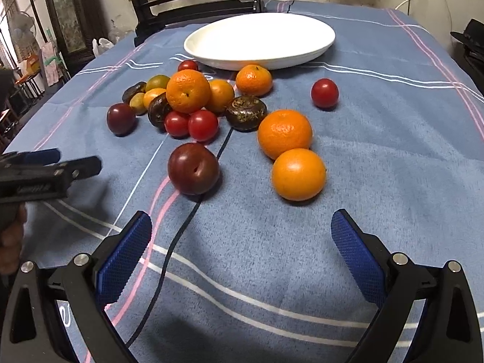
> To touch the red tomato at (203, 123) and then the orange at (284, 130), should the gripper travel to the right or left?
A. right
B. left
A
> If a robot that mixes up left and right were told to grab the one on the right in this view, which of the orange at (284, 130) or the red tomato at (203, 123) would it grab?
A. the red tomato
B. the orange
A
